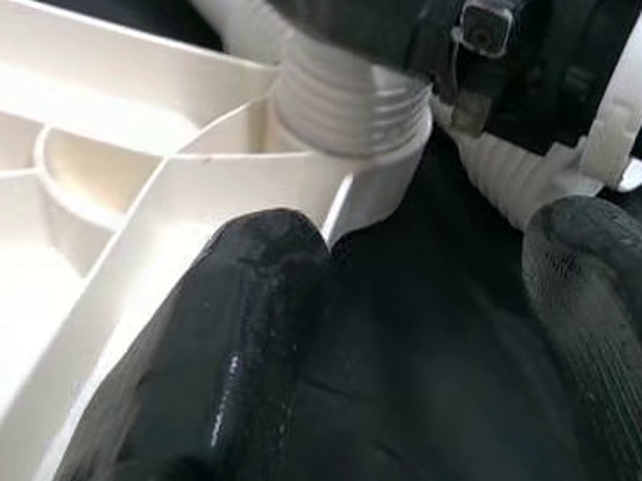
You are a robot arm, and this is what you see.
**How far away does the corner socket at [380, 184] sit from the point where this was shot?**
230mm

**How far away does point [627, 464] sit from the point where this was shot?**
69mm

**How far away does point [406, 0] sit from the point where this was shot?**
154mm

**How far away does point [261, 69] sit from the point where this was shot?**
241mm

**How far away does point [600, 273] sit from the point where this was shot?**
75mm

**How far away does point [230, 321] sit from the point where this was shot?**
68mm

